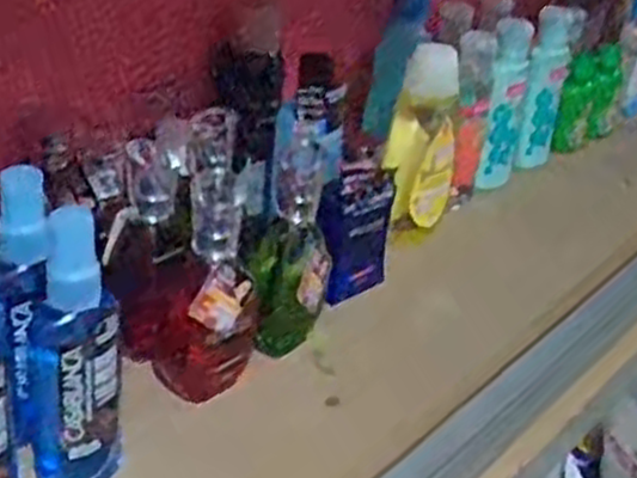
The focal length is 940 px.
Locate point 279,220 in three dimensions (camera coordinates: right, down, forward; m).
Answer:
(-0.022, -0.010, 0.533)

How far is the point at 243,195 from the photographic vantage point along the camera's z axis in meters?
0.538

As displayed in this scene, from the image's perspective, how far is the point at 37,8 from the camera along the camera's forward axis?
538 mm

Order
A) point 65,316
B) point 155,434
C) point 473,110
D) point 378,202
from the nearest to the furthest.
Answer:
point 65,316 < point 155,434 < point 378,202 < point 473,110

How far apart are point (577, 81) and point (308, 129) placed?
360 mm

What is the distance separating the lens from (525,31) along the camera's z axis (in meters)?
0.749

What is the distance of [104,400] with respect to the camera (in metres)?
0.438

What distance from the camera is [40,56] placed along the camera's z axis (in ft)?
1.777

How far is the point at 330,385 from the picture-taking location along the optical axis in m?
0.536

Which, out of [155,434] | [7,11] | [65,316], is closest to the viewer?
[65,316]

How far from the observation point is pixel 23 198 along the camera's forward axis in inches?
16.78

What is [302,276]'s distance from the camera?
546mm

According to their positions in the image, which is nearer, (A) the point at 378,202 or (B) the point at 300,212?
(B) the point at 300,212

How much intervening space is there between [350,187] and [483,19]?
0.208m

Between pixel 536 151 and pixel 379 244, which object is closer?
pixel 379 244

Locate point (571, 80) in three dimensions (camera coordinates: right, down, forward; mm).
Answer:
(228, -142, 843)

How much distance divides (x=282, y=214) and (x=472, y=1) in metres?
0.280

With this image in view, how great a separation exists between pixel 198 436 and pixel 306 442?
0.192 ft

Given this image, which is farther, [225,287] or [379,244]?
[379,244]

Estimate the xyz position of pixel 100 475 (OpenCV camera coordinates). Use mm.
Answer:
(-104, 113, 455)

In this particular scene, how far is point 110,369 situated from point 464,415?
0.536ft

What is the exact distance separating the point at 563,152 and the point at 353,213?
32.9cm

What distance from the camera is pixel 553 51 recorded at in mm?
789
